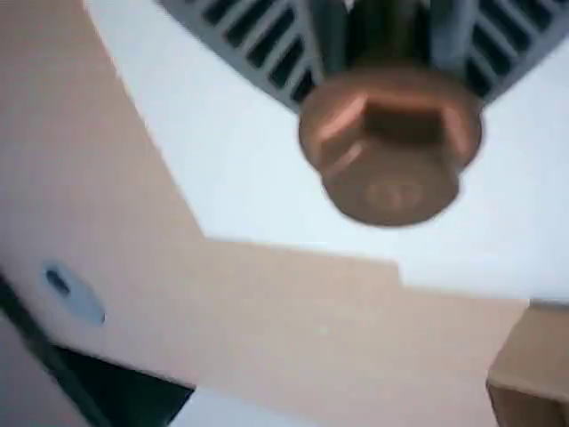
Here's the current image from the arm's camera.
Estimate the camera's range to the spot at pixel 285,78.
=> 8.8 cm
